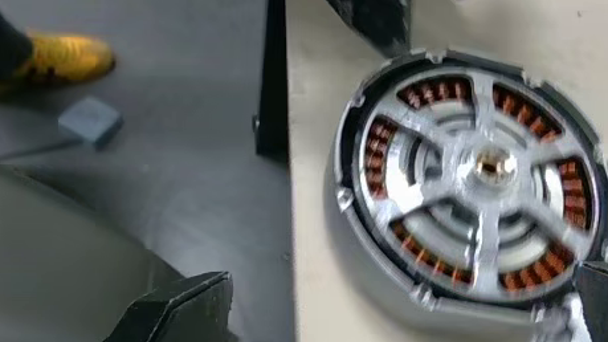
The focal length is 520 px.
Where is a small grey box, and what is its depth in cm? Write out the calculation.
Position in the image: (92, 121)
Endpoints: (69, 108), (115, 134)
Size in the image = sqrt((115 - 69)^2 + (134 - 108)^2) = 53 px
Actual size ≈ 8.8 cm
Depth = focal length * actual size / size in the image = 520 * 8.8 / 53 = 86.3 cm
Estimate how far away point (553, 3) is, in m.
0.230
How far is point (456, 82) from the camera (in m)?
0.176
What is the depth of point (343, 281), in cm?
16.3
